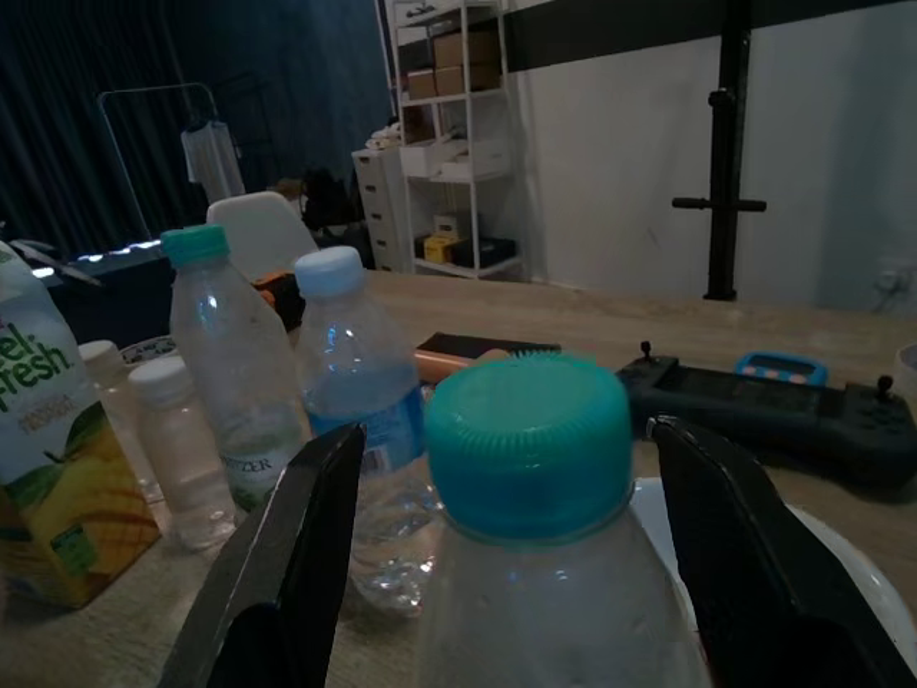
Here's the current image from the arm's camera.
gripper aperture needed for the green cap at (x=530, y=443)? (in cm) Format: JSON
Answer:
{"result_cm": 3.4}
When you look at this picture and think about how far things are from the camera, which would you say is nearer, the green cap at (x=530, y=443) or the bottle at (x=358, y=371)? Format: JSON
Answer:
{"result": "green cap"}
